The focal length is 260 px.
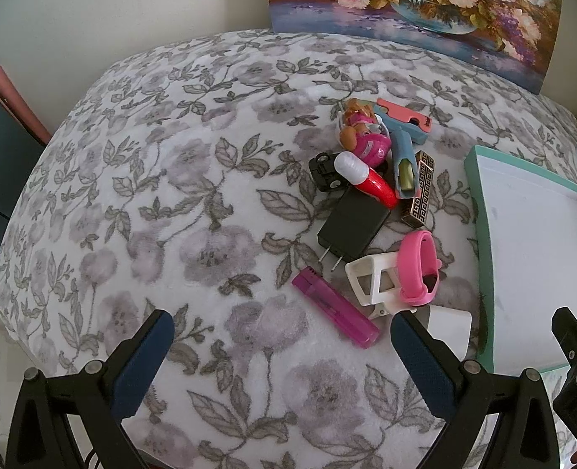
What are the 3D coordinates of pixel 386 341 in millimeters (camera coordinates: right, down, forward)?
(79, 85, 181)

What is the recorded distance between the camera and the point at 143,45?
475 mm

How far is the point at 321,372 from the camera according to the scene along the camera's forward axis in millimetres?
178

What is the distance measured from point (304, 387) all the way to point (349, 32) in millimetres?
543

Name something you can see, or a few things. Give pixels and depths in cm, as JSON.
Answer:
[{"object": "fleece blanket", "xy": [165, 211], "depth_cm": 25.1}]

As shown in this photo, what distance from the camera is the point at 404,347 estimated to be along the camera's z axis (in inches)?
3.68

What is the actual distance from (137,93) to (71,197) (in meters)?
0.231

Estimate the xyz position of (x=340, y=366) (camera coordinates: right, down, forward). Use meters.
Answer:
(0.041, 0.102, 0.178)

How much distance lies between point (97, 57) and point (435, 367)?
985mm

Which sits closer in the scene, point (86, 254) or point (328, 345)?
point (328, 345)

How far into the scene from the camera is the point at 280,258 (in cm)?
21.8

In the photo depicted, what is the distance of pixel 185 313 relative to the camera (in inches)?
8.13

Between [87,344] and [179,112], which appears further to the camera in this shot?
[179,112]

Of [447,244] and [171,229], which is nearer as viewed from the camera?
[447,244]

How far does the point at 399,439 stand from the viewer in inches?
5.69

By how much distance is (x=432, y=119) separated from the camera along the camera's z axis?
26.4 centimetres

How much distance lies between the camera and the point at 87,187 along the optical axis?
288 mm

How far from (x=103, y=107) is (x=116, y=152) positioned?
0.663 ft
